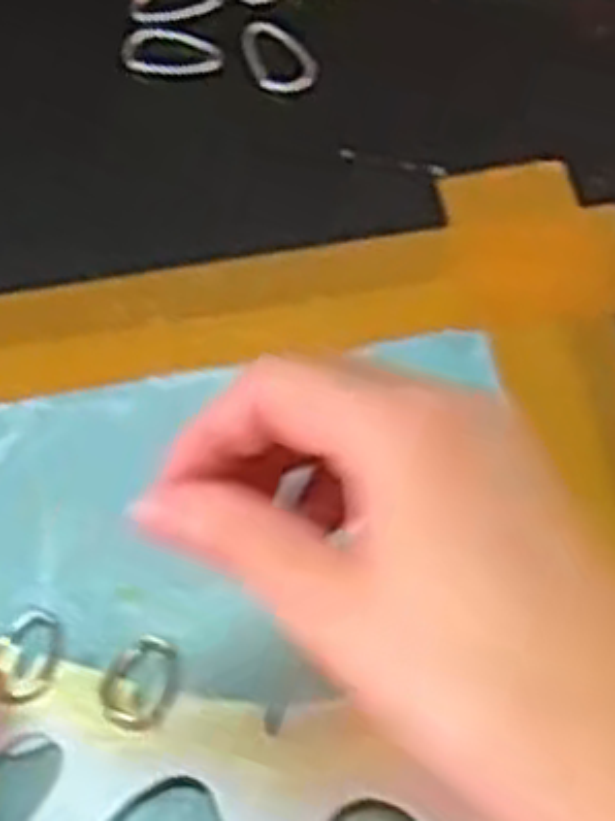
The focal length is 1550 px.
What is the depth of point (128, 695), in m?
0.420
